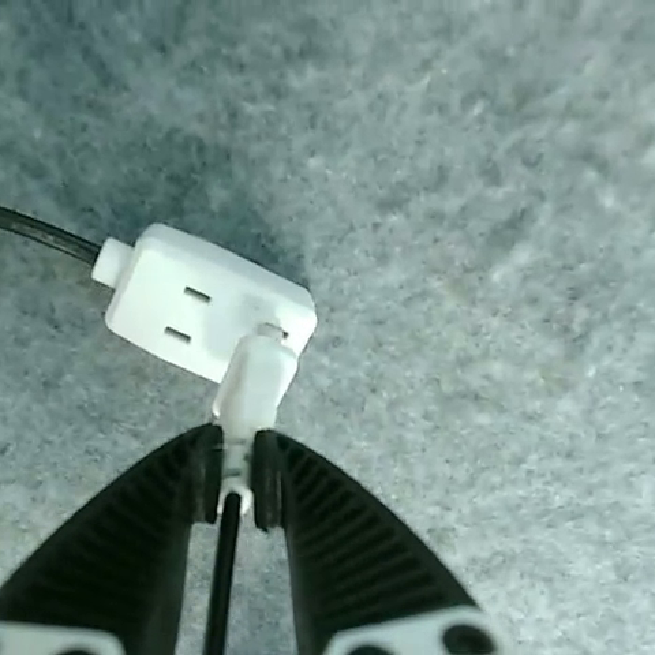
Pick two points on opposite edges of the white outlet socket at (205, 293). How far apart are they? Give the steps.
Actual size ≈ 3.2 cm
Edge pixels: (173, 363), (226, 250)
Size in pixels = sqrt((226 - 173)^2 + (363 - 250)^2) = 125 px
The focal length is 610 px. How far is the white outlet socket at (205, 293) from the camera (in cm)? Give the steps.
Depth = focal length * actual size / size in pixels = 610 * 3.2 / 125 = 15.6 cm
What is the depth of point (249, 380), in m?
0.13
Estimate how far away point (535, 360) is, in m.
0.17
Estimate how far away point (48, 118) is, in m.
0.15
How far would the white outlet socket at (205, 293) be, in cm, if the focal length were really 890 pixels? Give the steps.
Depth = focal length * actual size / size in pixels = 890 * 3.2 / 125 = 22.8 cm
